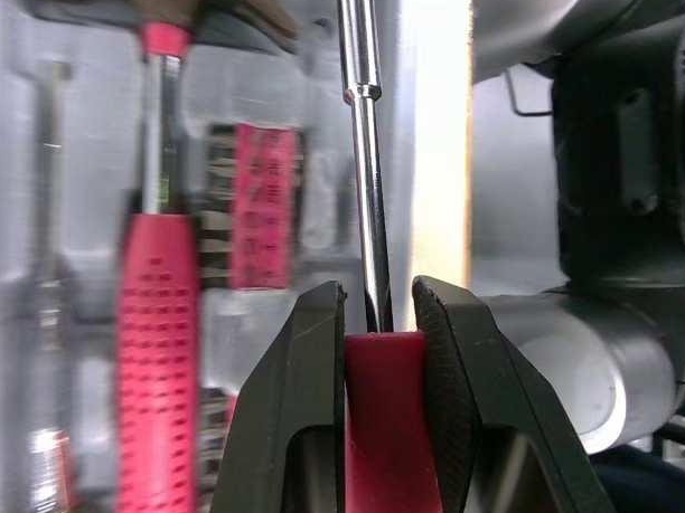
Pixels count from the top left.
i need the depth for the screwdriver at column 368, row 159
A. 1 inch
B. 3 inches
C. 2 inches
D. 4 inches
D

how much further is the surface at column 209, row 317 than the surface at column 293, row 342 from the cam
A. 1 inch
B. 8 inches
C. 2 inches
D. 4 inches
C

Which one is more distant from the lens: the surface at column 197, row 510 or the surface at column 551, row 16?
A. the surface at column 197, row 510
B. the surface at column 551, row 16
B

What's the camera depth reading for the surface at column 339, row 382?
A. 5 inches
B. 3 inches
B

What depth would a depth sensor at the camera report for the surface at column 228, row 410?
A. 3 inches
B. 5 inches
B

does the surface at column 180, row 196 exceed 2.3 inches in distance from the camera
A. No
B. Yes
B

